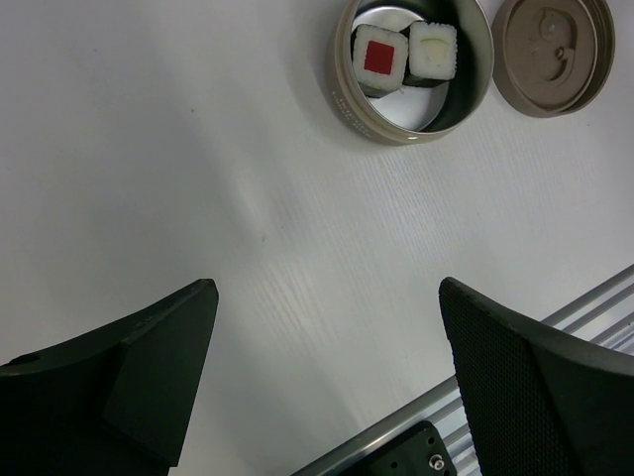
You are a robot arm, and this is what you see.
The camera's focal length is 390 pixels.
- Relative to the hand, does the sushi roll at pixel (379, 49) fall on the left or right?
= right
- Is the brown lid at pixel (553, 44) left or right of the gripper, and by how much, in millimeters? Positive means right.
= 201
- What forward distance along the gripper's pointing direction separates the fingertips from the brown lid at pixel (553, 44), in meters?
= 0.27
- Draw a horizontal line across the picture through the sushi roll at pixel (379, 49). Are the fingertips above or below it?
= Below
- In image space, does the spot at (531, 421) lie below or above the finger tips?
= Below
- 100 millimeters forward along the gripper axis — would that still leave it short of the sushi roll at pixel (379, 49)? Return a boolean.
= True
